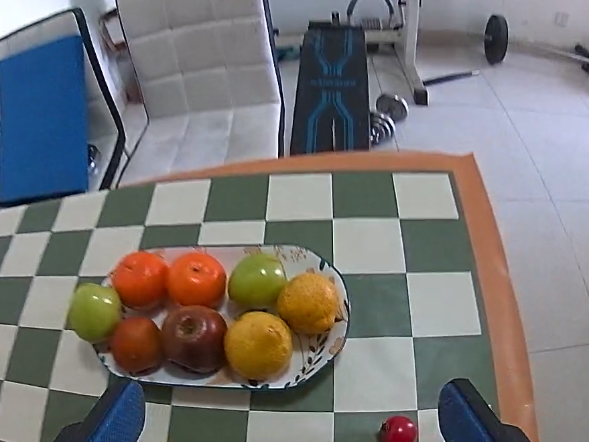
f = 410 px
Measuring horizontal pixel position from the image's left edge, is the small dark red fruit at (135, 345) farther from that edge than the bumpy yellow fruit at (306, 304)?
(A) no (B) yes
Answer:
A
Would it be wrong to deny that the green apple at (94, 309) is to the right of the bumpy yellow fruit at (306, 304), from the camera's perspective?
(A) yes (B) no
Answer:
B
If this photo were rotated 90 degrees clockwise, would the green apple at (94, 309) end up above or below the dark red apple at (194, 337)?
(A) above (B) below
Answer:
A
